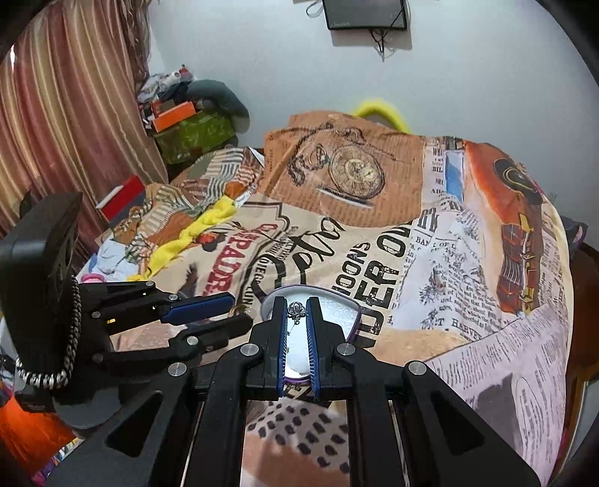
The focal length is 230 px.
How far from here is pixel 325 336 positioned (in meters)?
0.087

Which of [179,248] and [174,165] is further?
[174,165]

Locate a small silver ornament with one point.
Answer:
(296, 312)

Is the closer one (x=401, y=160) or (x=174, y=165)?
(x=401, y=160)

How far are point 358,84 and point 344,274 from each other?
1198 millimetres

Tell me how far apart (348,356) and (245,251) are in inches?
10.54

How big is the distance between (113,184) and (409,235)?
1866 mm

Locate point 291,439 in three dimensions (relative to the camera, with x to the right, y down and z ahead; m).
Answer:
(0.000, 0.150, 0.135)

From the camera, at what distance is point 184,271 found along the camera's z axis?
0.315 metres

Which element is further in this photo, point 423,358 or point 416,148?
point 416,148

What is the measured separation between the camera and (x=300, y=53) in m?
0.973

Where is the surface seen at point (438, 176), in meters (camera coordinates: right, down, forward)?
(0.366, -0.177, 0.474)

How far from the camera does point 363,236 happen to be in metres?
0.373

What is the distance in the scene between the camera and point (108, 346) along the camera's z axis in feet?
0.328

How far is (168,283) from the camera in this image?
31.2cm

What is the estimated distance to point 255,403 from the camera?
19.4 cm

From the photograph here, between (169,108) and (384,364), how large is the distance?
163.2cm

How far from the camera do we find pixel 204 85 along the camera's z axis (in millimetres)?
1143
